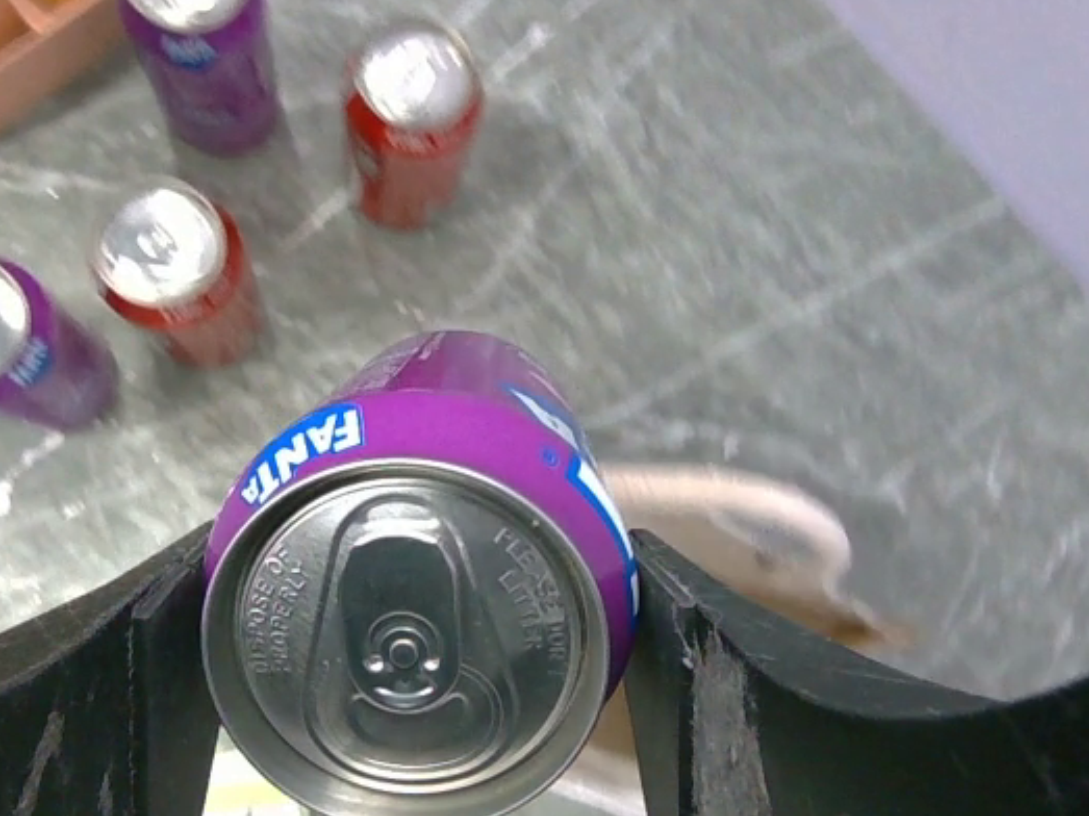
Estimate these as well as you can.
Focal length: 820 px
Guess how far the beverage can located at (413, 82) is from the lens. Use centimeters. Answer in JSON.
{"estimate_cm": 36.2}
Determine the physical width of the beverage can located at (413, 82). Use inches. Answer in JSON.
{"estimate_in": 2.4}
